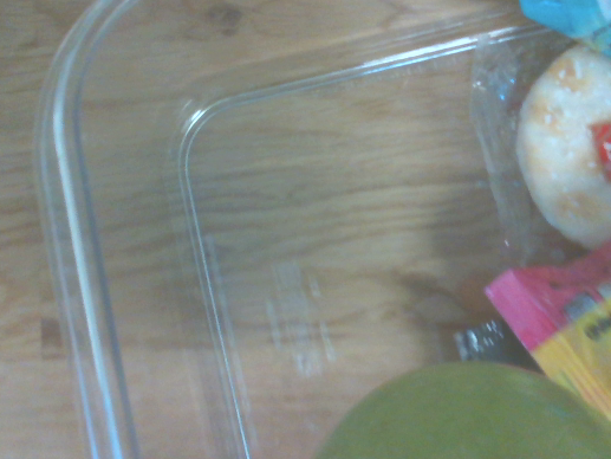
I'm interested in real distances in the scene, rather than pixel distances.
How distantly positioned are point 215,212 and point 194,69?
0.055 m

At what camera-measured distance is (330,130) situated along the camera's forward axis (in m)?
0.274

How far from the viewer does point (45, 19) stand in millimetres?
264

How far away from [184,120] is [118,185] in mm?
35

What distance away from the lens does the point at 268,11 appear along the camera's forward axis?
0.272m

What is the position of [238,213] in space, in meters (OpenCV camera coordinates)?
(-0.026, -0.006, 0.270)

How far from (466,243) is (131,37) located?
0.148 metres

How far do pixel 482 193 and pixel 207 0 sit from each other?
0.419ft

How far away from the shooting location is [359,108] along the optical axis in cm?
27.5

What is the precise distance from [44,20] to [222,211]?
96 mm

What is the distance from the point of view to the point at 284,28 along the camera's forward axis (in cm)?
27.3

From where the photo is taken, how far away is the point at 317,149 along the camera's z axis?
27.3 cm

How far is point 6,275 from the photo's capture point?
258mm

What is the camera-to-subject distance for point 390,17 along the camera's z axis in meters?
0.276

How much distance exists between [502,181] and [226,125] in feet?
0.352

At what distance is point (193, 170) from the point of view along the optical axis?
0.889 ft

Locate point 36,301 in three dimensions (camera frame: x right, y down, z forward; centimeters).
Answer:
(-9.7, 2.6, 25.9)

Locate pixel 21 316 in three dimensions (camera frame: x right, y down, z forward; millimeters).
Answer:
(-102, 31, 258)
